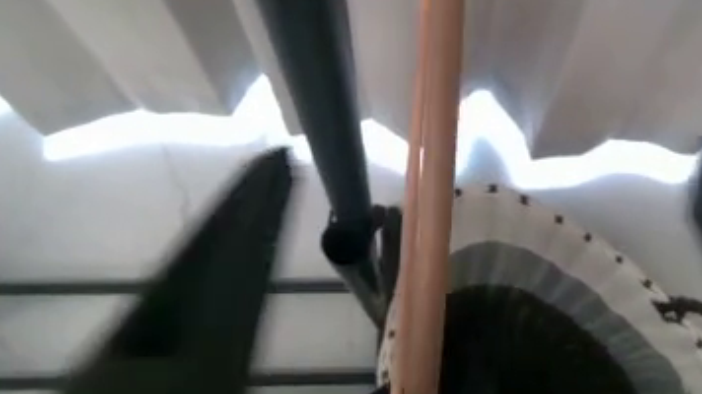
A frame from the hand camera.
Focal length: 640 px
For the surface at (505, 60) versus the surface at (531, 213), the deeper object is the surface at (505, 60).
The camera is separated from the surface at (488, 162) by 1094 millimeters.
From where the picture was taken, the surface at (2, 339) is about 1100 millimeters away.
The camera sees the surface at (105, 148) at a depth of 1159 millimeters.
The real-world distance between the surface at (649, 243) and the surface at (2, 339) is approximately 1078 millimeters.
